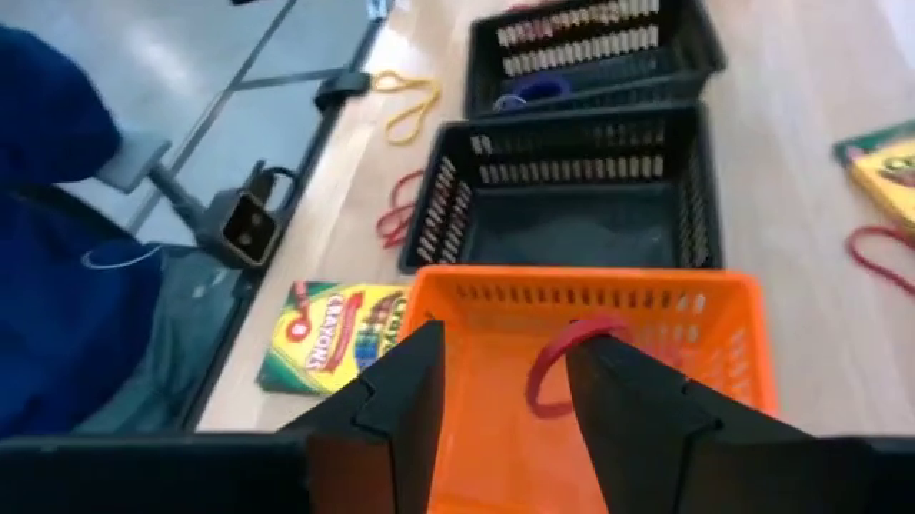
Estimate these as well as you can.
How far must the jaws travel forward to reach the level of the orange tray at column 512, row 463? 81 millimetres
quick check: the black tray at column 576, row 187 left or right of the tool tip right
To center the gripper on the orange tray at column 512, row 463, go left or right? right
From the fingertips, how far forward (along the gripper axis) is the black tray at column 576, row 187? 207 millimetres
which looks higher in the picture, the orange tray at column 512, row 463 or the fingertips the fingertips
